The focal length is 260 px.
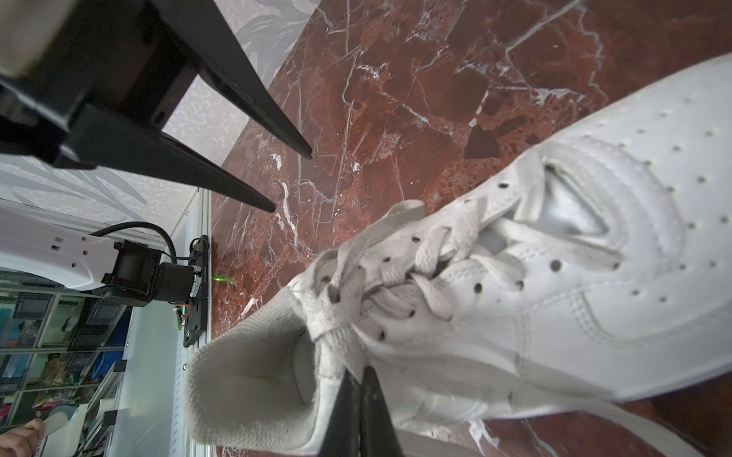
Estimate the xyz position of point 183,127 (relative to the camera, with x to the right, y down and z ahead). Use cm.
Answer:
(-42.3, -21.8, 58.3)

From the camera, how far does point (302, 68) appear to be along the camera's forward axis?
1.448 feet

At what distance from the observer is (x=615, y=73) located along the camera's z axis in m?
0.152

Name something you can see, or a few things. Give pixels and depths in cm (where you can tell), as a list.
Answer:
- shoe (594, 317): 8.8 cm
- collar (251, 374)

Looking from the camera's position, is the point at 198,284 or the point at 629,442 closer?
the point at 629,442

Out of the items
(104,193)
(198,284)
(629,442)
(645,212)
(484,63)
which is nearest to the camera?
(645,212)

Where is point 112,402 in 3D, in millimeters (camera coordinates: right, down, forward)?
(-707, 454, 689)

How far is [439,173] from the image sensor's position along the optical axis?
0.687 ft

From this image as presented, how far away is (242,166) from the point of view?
0.511 m

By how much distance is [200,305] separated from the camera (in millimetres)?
436

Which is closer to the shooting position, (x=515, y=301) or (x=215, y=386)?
(x=515, y=301)

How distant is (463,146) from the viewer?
20.2 centimetres

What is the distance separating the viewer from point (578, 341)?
0.091m

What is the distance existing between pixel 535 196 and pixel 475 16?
0.699 ft

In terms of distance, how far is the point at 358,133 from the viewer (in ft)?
0.960

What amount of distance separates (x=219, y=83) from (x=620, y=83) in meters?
0.219

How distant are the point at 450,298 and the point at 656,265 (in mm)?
59

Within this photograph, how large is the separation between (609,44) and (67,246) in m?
0.555
